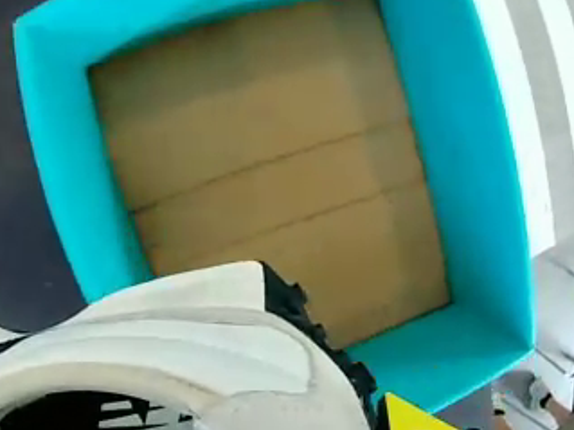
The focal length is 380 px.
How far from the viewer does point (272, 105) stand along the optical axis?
1.104ft

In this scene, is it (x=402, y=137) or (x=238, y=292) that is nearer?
(x=238, y=292)

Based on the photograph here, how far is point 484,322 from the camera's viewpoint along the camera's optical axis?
1.070 feet

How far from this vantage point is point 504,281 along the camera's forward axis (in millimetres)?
280

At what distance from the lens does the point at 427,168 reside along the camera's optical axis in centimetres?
35.6

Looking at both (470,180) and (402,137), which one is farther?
(402,137)

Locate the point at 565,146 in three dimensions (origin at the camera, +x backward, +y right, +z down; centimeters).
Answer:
(-129.4, 117.4, -33.6)

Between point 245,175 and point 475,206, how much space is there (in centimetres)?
20.5

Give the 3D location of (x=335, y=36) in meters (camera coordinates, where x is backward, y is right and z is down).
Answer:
(-0.335, 0.040, -0.172)

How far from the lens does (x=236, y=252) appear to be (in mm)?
350

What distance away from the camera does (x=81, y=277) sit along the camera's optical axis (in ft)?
0.66

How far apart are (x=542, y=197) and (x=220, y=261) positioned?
57.60 inches

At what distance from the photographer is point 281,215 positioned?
0.35m

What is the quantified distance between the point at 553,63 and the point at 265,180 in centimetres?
156.5

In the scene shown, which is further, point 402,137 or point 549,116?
point 549,116

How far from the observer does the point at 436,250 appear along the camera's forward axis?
37.8cm

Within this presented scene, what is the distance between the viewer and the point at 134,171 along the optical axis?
1.069 ft

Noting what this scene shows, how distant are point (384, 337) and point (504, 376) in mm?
1482

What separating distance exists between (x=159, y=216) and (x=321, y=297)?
17.5 cm

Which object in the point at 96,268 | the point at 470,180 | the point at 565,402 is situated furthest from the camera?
the point at 565,402

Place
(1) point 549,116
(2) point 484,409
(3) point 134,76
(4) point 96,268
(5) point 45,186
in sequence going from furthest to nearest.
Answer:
(1) point 549,116 > (2) point 484,409 > (3) point 134,76 > (4) point 96,268 > (5) point 45,186

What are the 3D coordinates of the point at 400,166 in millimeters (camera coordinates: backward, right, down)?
(-361, 110, -49)

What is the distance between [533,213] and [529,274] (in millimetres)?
1329
